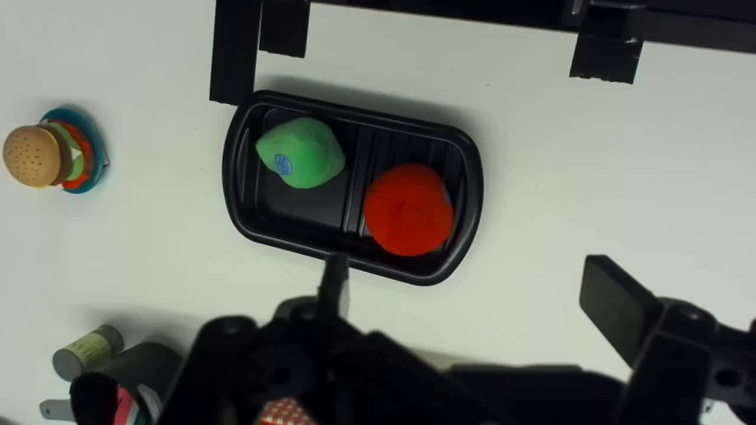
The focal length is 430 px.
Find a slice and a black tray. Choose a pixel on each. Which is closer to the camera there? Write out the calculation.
Slice: pixel (122, 406), depth ≈ 47.5 cm
Black tray: pixel (414, 277), depth ≈ 41.5 cm
Depths: 41.5 < 47.5
Answer: black tray
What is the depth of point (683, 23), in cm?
33.7
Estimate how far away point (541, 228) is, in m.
0.401
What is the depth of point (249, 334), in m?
0.106
